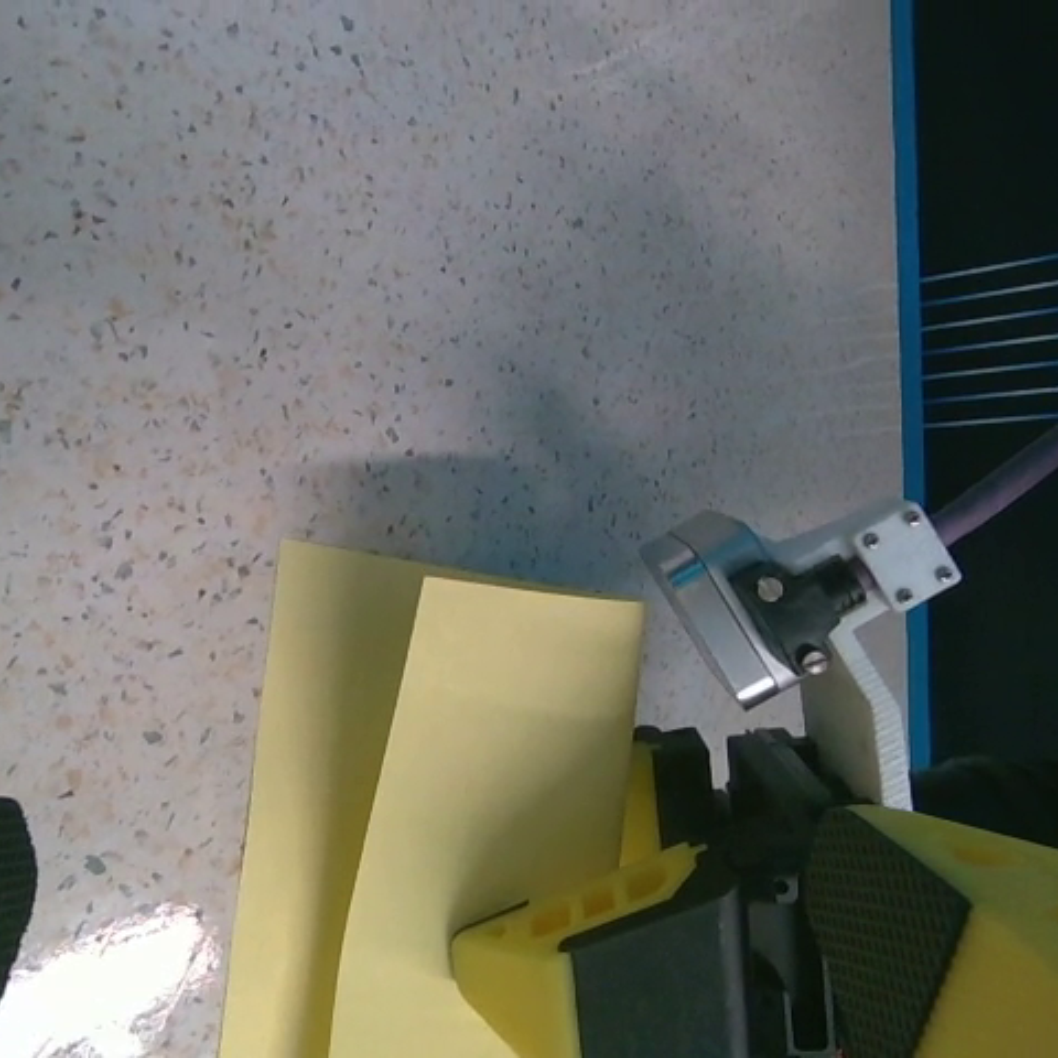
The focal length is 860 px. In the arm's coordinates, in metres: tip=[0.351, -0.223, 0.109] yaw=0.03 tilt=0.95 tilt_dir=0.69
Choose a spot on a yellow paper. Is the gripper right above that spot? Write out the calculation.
Yellow paper: pixel (499, 803)
Spot straight below the gripper: (31, 727)
Gap right in the picture: about 0.095 m
Gap up in the picture: about -0.026 m
Picture right, in the arm's axes = (cos(yaw), sin(yaw)) = (cos(0.03), sin(0.03)) = (1.000, 0.030)
Picture up, in the arm's axes = (-sin(yaw), cos(yaw)) = (-0.030, 1.000)
Move = gap right * picture right + gap up * picture up = 0.095 * (1.000, 0.030) + (-0.026) * (-0.030, 1.000) = (0.096, -0.023) m
Target = tip + move = (0.351, -0.223) + (0.096, -0.023) = (0.447, -0.246) m
Distance to move = sqrt(0.096^2 + (-0.023)^2) = 0.099 m
Lined up (within 0.02 m)? 0.099 >= 0.02, so no
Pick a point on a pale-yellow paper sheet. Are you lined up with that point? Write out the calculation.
Pale-yellow paper sheet: pixel (483, 695)
Spot straight below the gripper: (31, 727)
Gap right in the picture: about 0.087 m
Gap up in the picture: about 0.000 m
Picture right, in the arm's axes = (cos(yaw), sin(yaw)) = (cos(0.03), sin(0.03)) = (1.000, 0.030)
Picture up, in the arm's axes = (-sin(yaw), cos(yaw)) = (-0.030, 1.000)
Move = gap right * picture right + gap up * picture up = 0.087 * (1.000, 0.030) + 0.000 * (-0.030, 1.000) = (0.087, 0.003) m
Target = tip + move = (0.351, -0.223) + (0.087, 0.003) = (0.438, -0.220) m
Distance to move = sqrt(0.087^2 + 0.003^2) = 0.087 m
Lined up (within 0.02 m)? 0.087 >= 0.02, so no
